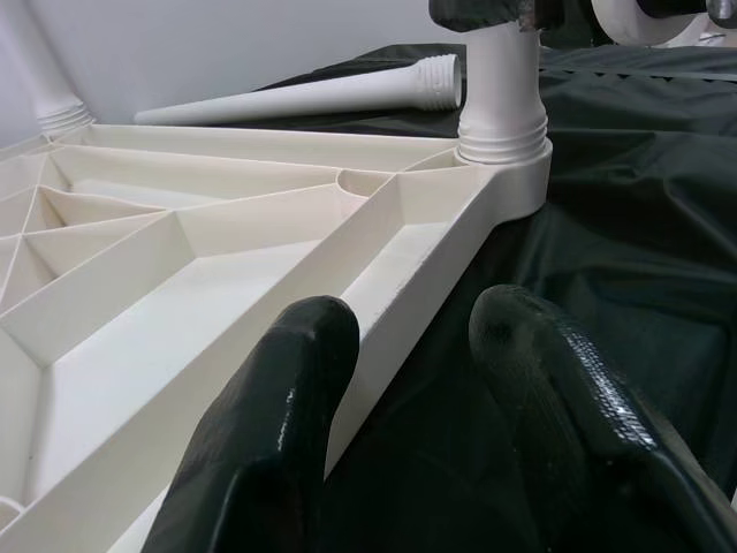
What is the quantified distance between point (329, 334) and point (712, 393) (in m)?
0.134

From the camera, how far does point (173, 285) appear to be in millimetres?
221

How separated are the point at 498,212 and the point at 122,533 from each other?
0.197 meters

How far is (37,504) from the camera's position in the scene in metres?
0.096

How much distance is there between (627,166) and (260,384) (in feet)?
0.912

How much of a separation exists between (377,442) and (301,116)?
1.501ft

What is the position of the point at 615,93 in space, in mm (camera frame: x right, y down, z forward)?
(230, -170, 423)

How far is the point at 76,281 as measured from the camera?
0.648 ft

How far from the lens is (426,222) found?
0.230 meters

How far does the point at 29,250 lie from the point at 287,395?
225 mm

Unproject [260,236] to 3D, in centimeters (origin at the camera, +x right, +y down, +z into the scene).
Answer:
(-5.6, -1.9, 22.9)

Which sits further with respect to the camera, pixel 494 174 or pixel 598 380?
pixel 494 174

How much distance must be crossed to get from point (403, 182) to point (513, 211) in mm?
58

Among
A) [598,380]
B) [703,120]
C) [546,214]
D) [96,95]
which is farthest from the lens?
[96,95]

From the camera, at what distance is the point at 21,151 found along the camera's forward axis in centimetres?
45.3

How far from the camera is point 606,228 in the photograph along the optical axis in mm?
227

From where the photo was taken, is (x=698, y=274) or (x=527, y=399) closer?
(x=527, y=399)

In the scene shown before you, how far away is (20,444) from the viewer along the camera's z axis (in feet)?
0.482

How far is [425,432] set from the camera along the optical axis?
138 mm

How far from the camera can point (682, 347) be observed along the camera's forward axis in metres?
0.159

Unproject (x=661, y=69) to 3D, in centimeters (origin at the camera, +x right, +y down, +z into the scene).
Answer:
(30.1, -21.2, 46.4)

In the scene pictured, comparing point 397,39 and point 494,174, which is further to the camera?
point 397,39

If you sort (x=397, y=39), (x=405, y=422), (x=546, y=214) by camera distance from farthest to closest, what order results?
(x=397, y=39) > (x=546, y=214) > (x=405, y=422)
